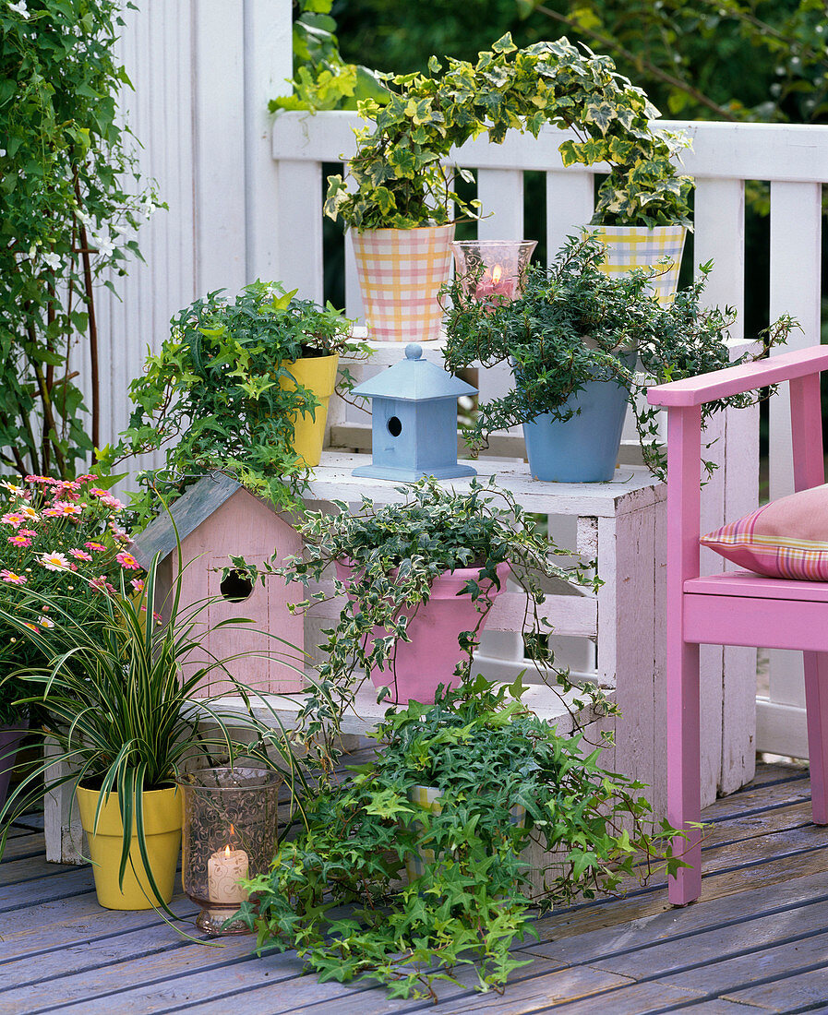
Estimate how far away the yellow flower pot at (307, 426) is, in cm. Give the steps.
Edge pixels: (332, 354), (310, 466)
Actual span ≈ 20.5 cm
Span in pixels = sqrt((332 - 310)^2 + (466 - 354)^2) = 114 px
Focal length ≈ 2730 px
Distance from the camera = focal length * actual span / span in pixels = 2730 * 20.5 / 114 = 490.9 cm
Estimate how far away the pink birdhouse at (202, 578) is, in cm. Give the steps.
Edge pixels: (217, 473), (216, 695)
Actual span ≈ 38.2 cm
Span in pixels = sqrt((217 - 216)^2 + (695 - 473)^2) = 222 px
Distance from the camera = focal length * actual span / span in pixels = 2730 * 38.2 / 222 = 469.8 cm
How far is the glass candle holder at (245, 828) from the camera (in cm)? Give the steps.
Edge pixels: (227, 765), (231, 934)
Actual span ≈ 25.0 cm
Span in pixels = sqrt((231 - 227)^2 + (934 - 765)^2) = 169 px
Distance from the camera = focal length * actual span / span in pixels = 2730 * 25.0 / 169 = 403.8 cm
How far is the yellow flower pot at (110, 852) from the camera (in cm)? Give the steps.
Edge pixels: (143, 792), (143, 909)
Actual span ≈ 18.0 cm
Span in pixels = 909 - 792 = 117 px
Distance from the camera = focal length * actual span / span in pixels = 2730 * 18.0 / 117 = 420.0 cm
